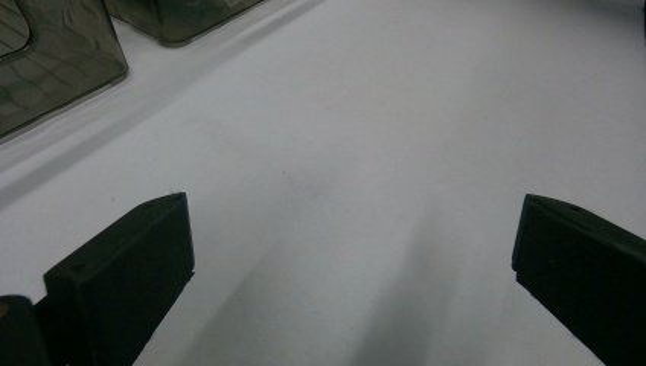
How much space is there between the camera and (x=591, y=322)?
0.065m

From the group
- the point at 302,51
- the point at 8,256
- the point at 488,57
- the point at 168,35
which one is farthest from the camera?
the point at 488,57

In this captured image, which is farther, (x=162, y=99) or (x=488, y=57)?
(x=488, y=57)

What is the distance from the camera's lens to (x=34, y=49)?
5.25 inches

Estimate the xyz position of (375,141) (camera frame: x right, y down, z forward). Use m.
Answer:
(0.027, -0.022, 0.171)

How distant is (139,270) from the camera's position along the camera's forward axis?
63 mm

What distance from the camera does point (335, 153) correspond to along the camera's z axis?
0.162 m

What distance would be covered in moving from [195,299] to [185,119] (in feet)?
0.295

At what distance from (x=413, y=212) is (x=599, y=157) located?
0.411 ft

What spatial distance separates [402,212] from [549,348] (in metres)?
0.071

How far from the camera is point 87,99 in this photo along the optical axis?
6.39 inches

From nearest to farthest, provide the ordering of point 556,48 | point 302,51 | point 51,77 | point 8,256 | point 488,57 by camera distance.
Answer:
point 8,256 < point 51,77 < point 302,51 < point 488,57 < point 556,48

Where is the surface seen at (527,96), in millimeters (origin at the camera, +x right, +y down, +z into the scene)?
(132, -56, 212)

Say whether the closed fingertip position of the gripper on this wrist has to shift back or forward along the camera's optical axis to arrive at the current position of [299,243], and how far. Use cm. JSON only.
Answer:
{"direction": "forward", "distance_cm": 1.8}

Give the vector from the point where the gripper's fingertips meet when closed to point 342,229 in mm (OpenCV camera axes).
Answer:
(-2, 12, 24)

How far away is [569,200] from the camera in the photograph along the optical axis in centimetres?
16.4

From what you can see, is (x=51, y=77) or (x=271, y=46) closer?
(x=51, y=77)

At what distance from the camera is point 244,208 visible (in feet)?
0.451

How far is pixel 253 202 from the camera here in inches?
5.50

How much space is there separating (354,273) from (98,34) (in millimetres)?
157

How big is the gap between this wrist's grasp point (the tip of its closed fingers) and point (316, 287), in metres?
0.034

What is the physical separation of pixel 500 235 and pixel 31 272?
18.1cm

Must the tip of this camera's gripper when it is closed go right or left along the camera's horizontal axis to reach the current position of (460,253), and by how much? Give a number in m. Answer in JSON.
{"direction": "right", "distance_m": 0.048}

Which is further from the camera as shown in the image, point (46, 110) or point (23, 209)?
point (46, 110)

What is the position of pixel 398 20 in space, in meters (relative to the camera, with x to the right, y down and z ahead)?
(0.058, -0.125, 0.253)

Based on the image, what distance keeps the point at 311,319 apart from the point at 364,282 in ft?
0.080

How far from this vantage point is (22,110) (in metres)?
0.141
